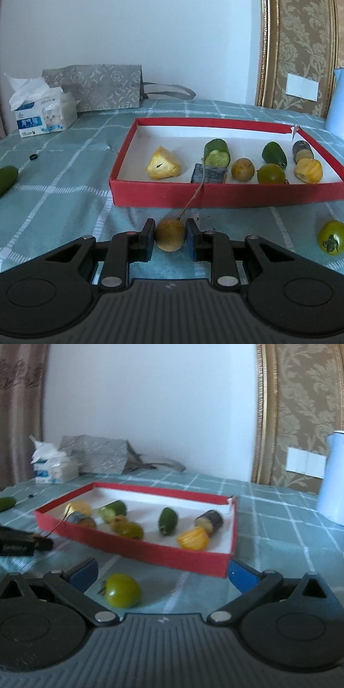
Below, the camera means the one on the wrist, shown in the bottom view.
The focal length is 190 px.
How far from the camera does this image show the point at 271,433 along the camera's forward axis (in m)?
0.61

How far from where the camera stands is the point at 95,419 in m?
0.89

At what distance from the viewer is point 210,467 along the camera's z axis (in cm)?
81.9

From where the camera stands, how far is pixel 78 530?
0.818 feet

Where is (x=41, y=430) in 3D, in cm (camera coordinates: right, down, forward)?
(-85.4, -56.7, 100.0)

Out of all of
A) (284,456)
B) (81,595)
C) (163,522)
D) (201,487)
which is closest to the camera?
(81,595)

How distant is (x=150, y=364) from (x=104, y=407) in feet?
1.05

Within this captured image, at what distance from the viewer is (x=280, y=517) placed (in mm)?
387

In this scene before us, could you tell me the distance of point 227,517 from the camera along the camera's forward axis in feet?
1.16

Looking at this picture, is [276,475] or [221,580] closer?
[221,580]

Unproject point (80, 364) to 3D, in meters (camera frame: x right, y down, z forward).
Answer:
(-0.505, -0.858, 0.780)

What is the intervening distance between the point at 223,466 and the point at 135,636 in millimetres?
823

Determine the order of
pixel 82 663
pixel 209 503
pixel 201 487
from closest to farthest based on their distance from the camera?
pixel 82 663, pixel 209 503, pixel 201 487

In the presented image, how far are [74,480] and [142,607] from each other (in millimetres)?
528

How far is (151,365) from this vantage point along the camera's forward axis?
0.71 metres

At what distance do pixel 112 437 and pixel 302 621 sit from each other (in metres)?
1.01

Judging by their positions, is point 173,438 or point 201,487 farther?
point 173,438

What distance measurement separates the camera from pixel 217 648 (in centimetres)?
4.4

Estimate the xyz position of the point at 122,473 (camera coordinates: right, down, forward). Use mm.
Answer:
(-155, -135, 602)

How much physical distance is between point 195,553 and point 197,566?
19 millimetres

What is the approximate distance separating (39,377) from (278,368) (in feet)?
4.41

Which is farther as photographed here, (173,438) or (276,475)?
(173,438)

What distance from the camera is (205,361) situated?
642 millimetres
